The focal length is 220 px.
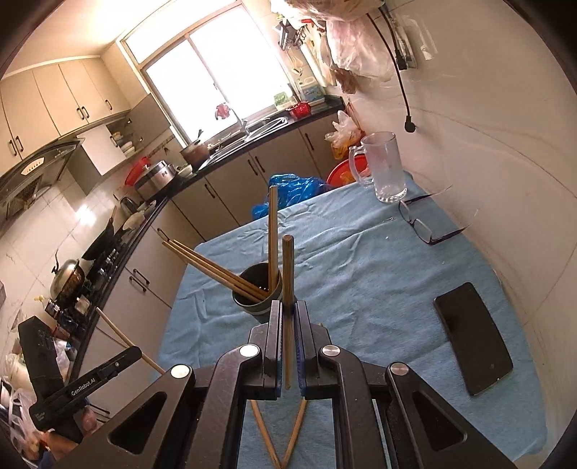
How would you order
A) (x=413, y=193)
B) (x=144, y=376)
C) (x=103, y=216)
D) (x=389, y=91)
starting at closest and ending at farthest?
(x=413, y=193)
(x=389, y=91)
(x=144, y=376)
(x=103, y=216)

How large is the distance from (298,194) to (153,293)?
99.6 centimetres

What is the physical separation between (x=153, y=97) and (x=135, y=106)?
8.34 inches

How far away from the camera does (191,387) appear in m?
0.061

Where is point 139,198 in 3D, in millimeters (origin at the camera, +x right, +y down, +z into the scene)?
(-1359, -473, 1717)

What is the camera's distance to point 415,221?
15.15 inches

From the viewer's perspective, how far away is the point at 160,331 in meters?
1.062

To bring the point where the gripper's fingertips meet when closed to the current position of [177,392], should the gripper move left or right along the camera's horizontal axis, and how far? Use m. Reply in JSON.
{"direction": "left", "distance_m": 0.035}

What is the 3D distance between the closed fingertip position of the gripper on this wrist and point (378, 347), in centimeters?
21.8

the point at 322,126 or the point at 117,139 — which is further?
the point at 117,139

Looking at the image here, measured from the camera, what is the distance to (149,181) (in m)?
1.403

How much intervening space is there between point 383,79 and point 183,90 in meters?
1.885

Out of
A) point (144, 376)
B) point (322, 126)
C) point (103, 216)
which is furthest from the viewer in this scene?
point (103, 216)

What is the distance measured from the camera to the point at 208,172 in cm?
144.3

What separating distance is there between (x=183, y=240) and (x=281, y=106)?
4.539 ft

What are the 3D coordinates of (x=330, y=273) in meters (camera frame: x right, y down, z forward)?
(0.085, 0.045, 0.408)

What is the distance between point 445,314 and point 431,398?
0.269 meters

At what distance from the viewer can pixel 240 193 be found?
156.7 centimetres

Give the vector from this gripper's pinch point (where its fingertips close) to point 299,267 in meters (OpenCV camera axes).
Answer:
(0.030, 0.001, 0.321)

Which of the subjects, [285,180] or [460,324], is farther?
[285,180]

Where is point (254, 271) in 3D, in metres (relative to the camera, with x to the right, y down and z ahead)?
(-0.049, 0.035, 0.354)

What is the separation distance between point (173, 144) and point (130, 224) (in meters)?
0.908

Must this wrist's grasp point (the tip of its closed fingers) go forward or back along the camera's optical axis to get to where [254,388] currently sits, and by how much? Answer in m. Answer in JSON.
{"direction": "back", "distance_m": 0.063}

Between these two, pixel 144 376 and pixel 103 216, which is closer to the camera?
pixel 144 376

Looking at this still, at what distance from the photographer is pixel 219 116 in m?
1.453

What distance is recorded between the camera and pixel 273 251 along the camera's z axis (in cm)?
31.6

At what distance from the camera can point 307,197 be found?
0.793m
